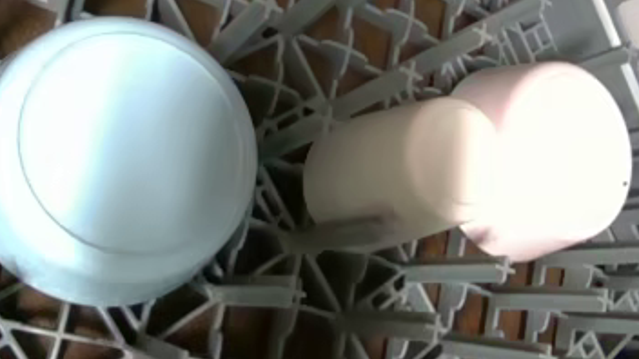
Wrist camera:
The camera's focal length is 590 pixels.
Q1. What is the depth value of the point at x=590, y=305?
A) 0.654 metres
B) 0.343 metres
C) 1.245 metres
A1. B)

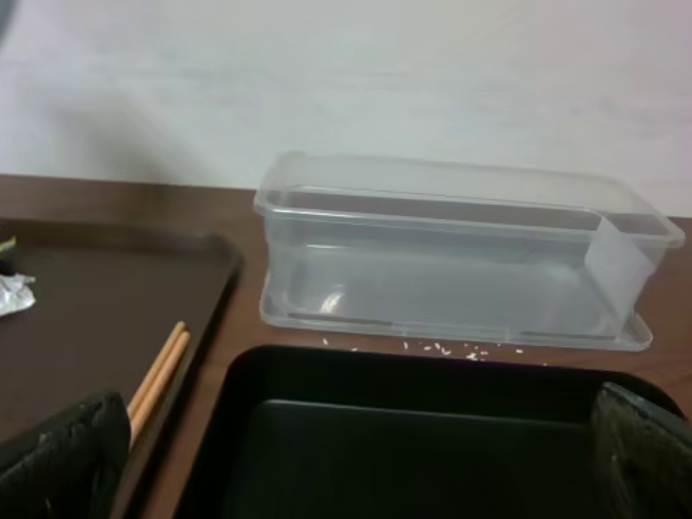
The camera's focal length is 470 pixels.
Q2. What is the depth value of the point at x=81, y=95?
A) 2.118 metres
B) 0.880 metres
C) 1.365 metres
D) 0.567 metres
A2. D)

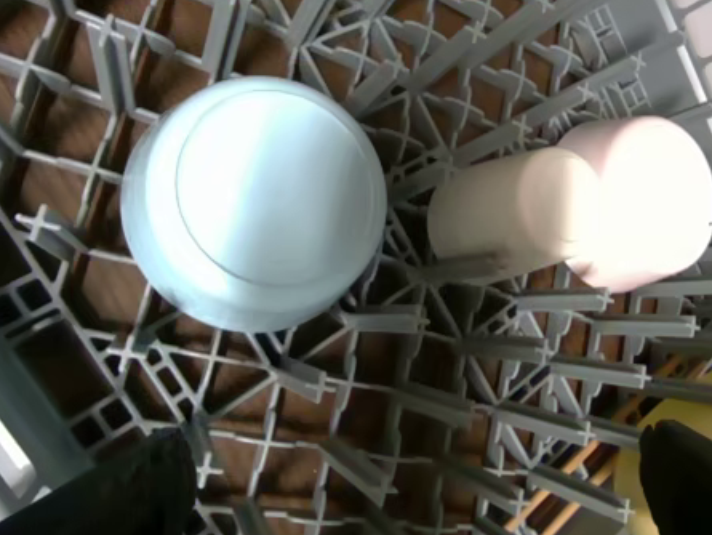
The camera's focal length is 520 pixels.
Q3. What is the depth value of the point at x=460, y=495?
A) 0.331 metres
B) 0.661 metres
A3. A)

